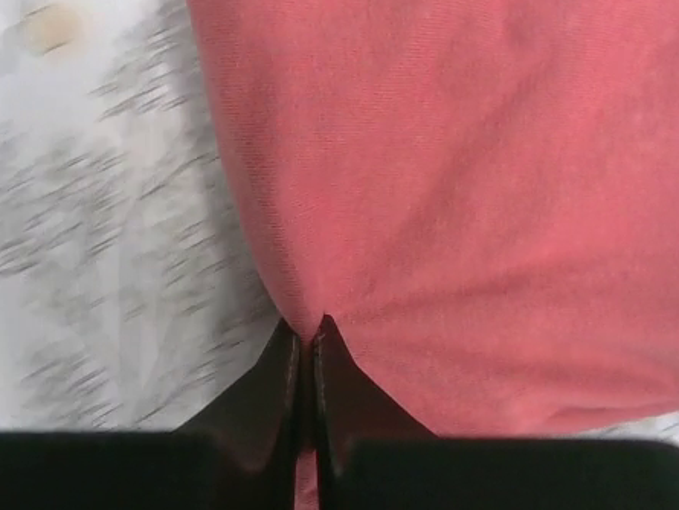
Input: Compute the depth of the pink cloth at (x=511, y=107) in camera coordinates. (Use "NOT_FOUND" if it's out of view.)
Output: 6.0 inches
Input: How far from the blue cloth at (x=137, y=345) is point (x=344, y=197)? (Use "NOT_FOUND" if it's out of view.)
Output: NOT_FOUND
